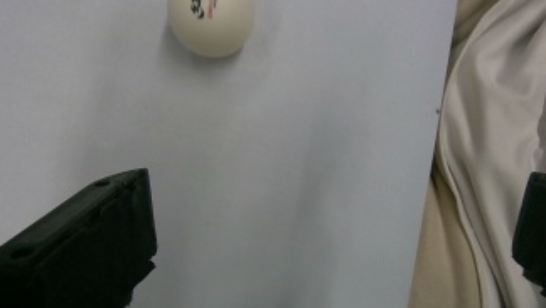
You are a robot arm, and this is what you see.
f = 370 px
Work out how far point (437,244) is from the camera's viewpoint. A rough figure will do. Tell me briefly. Around 24cm.
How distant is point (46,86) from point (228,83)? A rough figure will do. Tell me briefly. About 9cm, straight-line.
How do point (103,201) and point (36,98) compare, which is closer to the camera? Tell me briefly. Looks like point (103,201).
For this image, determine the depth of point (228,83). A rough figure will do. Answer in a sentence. I'd say 20cm.
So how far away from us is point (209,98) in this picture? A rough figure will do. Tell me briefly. Roughly 20cm from the viewpoint.
